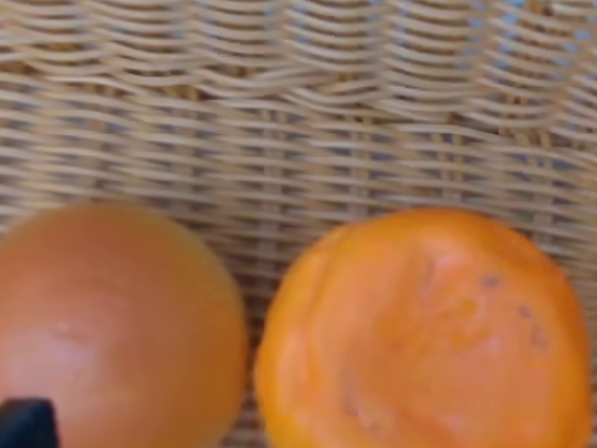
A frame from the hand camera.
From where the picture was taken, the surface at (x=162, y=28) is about 24 centimetres away.
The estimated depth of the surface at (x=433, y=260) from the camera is 20 centimetres.
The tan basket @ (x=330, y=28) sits 23 centimetres from the camera.
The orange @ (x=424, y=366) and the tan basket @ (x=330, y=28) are 9 centimetres apart.
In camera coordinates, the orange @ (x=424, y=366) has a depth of 19 centimetres.
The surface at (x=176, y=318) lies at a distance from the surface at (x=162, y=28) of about 8 centimetres.
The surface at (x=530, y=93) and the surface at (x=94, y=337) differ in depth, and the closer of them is the surface at (x=94, y=337).
